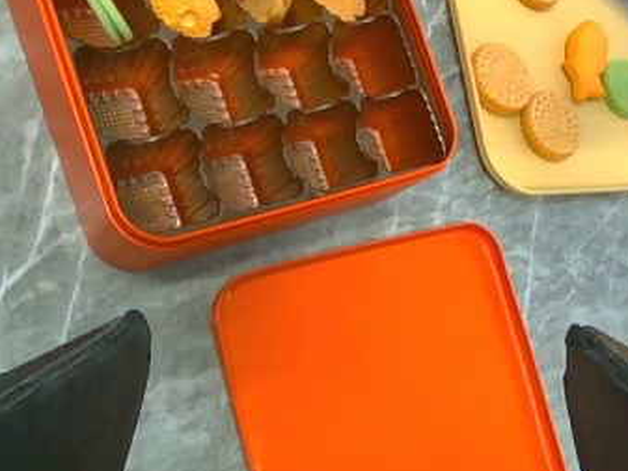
1. If the next step is backing off from the fish-shaped cookie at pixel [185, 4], which way, left or right in the camera image, should the gripper head?
a) left
b) right
b
2. The fish-shaped cookie would linger in the frame longest under a pan in which direction, right or left?
a) right
b) left
b
3. Plotting raw top-origin pixel (x, y) centers on a standard y-up chart, which point sits nearer the chart's top, the fish-shaped cookie or the lid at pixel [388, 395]?
a) the fish-shaped cookie
b) the lid
b
